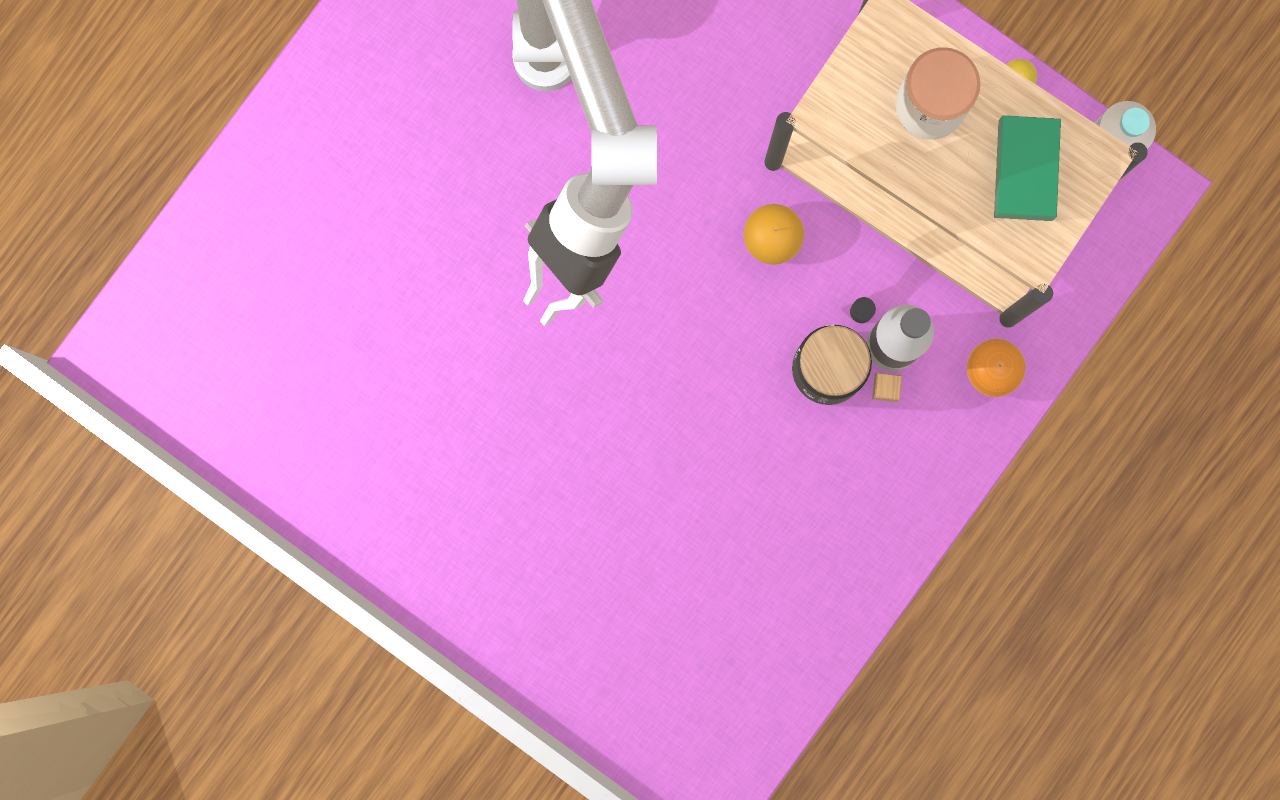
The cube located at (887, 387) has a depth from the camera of 8.6 feet.
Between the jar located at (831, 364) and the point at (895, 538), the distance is 0.8 feet.
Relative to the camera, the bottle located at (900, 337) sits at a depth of 8.1 feet.
